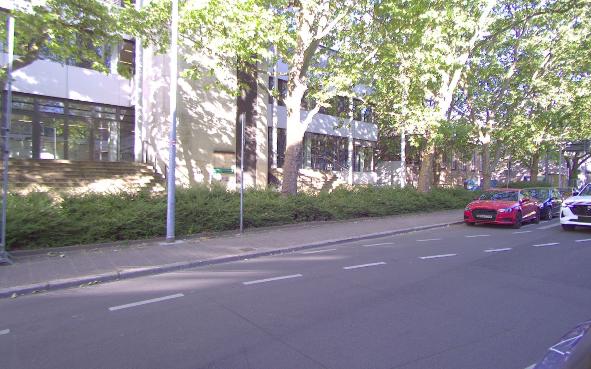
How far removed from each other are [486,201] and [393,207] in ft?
11.2

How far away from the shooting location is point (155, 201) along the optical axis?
9.18m

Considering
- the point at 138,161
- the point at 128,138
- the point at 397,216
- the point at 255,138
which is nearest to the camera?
the point at 397,216

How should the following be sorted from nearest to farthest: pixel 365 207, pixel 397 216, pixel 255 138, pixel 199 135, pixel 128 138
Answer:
pixel 365 207
pixel 397 216
pixel 199 135
pixel 255 138
pixel 128 138

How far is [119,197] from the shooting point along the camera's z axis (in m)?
8.66

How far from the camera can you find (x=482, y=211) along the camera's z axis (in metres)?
12.5

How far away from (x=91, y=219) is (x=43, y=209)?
906mm

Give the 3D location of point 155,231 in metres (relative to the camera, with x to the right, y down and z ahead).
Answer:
(-3.34, 1.09, 8.03)

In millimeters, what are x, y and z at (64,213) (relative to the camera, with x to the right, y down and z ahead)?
(-4974, 603, 7198)

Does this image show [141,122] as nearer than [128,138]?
Yes

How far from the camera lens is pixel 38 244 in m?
6.60

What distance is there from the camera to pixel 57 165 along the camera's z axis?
13.5 m

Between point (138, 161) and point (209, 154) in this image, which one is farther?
point (209, 154)

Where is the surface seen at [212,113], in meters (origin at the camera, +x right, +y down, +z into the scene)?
(-4.31, -3.58, 17.50)

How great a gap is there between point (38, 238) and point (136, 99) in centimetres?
1091

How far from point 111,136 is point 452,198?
19.4 m

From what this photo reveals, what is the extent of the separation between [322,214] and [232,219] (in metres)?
3.60

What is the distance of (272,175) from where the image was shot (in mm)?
20986

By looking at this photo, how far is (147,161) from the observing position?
16820 mm

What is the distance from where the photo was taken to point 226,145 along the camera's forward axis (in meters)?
18.1

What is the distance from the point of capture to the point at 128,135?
21.3 meters

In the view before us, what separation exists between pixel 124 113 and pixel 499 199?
832 inches

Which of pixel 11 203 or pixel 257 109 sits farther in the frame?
pixel 257 109
